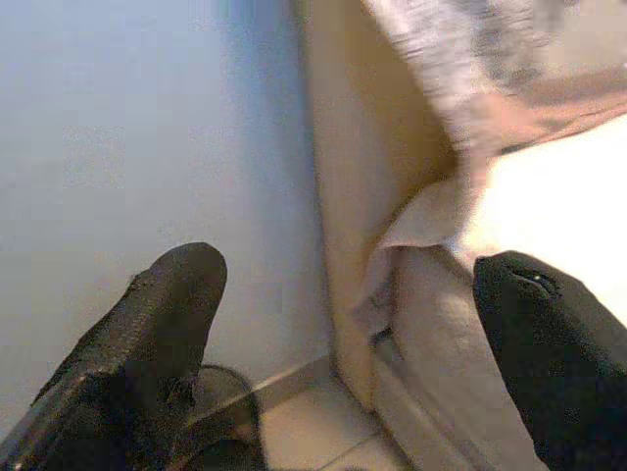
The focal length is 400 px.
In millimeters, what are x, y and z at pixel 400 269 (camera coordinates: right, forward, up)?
(125, 597, -50)

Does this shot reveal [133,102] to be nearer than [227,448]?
Yes

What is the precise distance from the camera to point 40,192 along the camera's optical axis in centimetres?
54.1

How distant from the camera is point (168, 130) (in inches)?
22.79

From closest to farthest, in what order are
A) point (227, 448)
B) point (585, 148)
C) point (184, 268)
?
point (184, 268), point (585, 148), point (227, 448)

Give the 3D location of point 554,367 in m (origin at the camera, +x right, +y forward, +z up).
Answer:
(0.041, 0.069, -0.023)

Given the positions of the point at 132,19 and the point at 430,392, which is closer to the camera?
the point at 132,19

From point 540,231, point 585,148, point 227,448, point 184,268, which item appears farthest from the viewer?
point 227,448

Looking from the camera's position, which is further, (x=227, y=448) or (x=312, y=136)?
(x=227, y=448)

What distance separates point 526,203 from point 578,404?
1.643 feet

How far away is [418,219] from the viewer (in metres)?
0.488

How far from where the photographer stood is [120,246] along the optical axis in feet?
2.056

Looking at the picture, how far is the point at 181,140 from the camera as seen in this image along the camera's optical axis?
0.594 meters

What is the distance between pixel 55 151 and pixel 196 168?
187 millimetres

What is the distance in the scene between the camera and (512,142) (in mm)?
606

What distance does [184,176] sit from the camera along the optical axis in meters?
0.622

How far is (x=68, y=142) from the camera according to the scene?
52.8 cm

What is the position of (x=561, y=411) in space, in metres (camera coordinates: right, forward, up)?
(0.041, 0.067, -0.030)

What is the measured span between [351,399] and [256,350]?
25.6 cm

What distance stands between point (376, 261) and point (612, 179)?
331mm

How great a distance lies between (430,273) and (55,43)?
0.547 metres

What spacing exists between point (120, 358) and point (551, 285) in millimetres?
77

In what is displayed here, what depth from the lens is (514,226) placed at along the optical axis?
1.588 ft
